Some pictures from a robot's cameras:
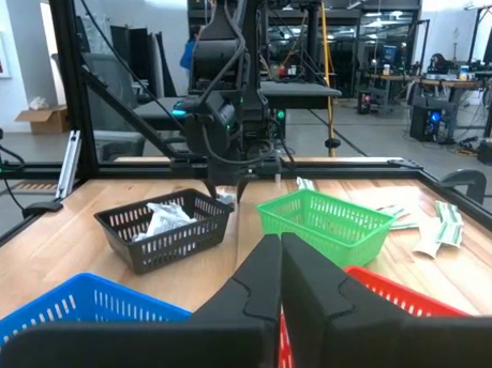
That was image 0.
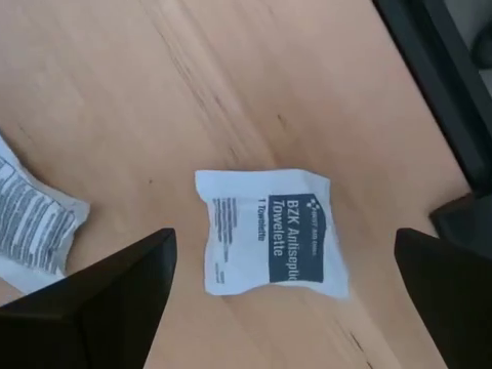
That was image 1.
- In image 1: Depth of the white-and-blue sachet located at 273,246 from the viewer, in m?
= 0.12
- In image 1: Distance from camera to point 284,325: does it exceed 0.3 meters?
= No
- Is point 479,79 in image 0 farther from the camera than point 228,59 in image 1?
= Yes
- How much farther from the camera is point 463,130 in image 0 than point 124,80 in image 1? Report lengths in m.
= 3.60
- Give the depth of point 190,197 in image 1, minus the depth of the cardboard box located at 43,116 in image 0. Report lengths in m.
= -3.87
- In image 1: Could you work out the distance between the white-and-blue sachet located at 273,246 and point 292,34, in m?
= 0.08
